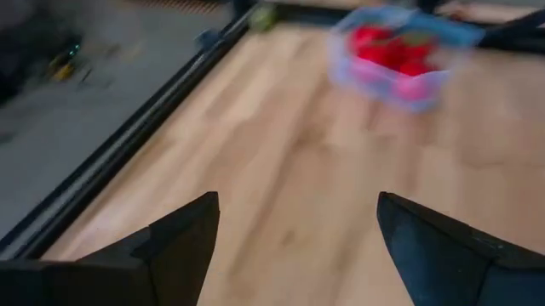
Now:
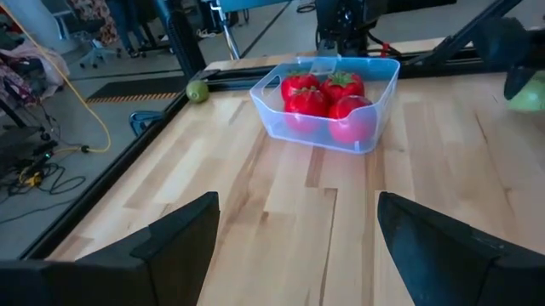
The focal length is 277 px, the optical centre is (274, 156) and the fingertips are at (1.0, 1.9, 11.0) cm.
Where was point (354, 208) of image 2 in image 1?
[404, 156]
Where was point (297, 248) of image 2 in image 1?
[351, 178]
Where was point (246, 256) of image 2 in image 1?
[309, 175]
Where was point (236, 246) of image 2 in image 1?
[301, 166]
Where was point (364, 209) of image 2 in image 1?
[411, 160]
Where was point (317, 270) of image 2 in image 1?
[368, 202]
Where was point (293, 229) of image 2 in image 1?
[348, 163]
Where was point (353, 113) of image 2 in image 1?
[423, 76]
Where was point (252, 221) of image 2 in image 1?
[315, 149]
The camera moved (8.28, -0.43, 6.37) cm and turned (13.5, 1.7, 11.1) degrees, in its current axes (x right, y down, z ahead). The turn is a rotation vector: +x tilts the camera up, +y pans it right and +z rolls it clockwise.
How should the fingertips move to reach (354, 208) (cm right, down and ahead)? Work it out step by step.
Same point in image 1: (404, 156)
Lens distortion: small
Corrected for the turn = (404, 156) rotated by (-13.5, -1.7, -11.1) degrees = (400, 197)
Disparity in x = 400 - 354 = 46 px
Pixels from centre = 400 - 274 = 126 px
Depth = (focal length × move right - pixels from centre × move ahead) / disparity = (277 × 8.28 - 126 × 6.37) / 46 = (2293.56 - 802.62) / 46 = 1490.94 / 46 = 32.4 cm
Right of the camera = (x - centre x) × depth / focal length = (354 - 274) × 32.4 / 277 = 9.4 cm
Down from the camera = (y - centre y) × depth / focal length = (208 - 156) × 32.4 / 277 = 6.1 cm
Offset = (right, down, depth) - fingertips = (9.4, 6.1, 32.4) - (1.0, 1.9, 11.0) = (8.4, 4.2, 21.4) cm
Would closing now pinch that exact spot? no
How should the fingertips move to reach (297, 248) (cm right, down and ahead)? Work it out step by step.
Same point in image 1: (351, 178)
Lens distortion: small
Corrected for the turn = (351, 178) rotated by (-13.5, -1.7, -11.1) degrees = (355, 230)
Disparity in x = 355 - 297 = 58 px
Pixels from centre = 355 - 274 = 81 px
Depth = (focal length × move right - pixels from centre × move ahead) / disparity = (277 × 8.28 - 81 × 6.37) / 58 = (2293.56 - 515.97) / 58 = 1777.59 / 58 = 30.6 cm
Right of the camera ≈ 2.5 cm
Down from the camera ≈ 10.3 cm
Offset = (right, down, depth) - fingertips = (2.5, 10.3, 30.6) - (1.0, 1.9, 11.0) = (1.5, 8.4, 19.6) cm
Would closing now pinch that exact spot? no
